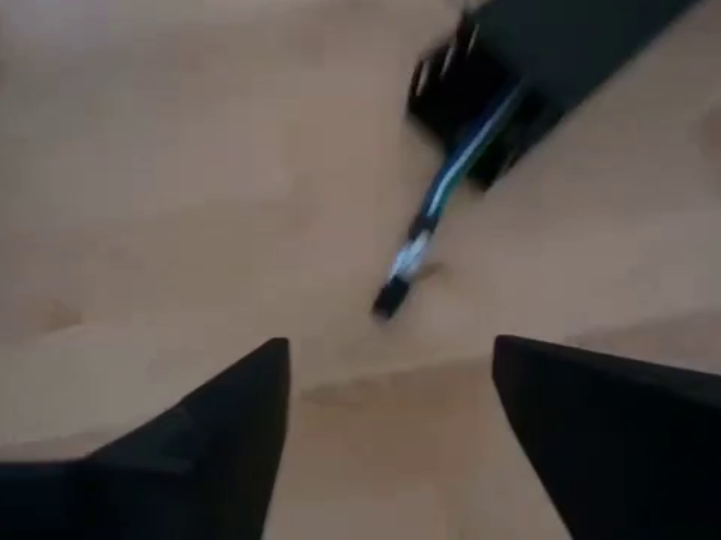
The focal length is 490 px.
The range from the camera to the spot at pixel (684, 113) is 22.7 cm.
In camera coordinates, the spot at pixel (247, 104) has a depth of 21.6 cm.
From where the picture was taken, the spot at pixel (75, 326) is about 19.4 cm away.
